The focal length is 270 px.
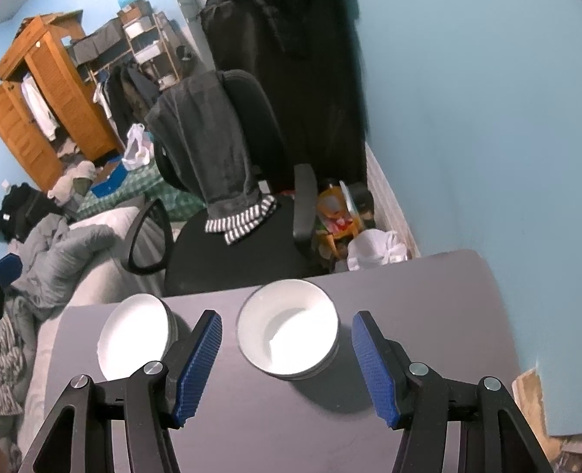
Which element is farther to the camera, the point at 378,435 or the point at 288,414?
the point at 288,414

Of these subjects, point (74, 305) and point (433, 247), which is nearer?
point (433, 247)

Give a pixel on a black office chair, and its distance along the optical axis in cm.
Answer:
(230,264), 72.2 cm

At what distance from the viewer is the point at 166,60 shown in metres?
1.56

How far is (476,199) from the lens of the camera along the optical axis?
33.4 centimetres

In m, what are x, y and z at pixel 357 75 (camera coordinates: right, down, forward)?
(0.231, -0.562, 0.784)

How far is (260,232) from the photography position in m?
0.77

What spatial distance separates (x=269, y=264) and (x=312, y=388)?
426mm

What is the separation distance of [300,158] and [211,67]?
1590mm

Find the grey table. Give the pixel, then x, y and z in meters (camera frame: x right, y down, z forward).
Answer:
(428,315), at (0.183, 0.103, 0.308)

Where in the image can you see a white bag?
[376,246]

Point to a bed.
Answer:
(48, 254)

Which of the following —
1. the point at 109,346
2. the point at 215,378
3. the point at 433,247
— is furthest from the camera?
the point at 433,247

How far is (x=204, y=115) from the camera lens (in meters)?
0.68

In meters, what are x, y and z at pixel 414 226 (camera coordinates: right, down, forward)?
(0.335, -0.031, 0.669)

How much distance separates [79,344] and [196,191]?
1.927 ft

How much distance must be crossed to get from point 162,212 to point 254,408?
0.72m

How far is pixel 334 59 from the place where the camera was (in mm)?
737

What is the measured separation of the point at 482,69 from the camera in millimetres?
218

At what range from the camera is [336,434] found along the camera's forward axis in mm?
247

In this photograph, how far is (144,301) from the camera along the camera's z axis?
1.292 feet
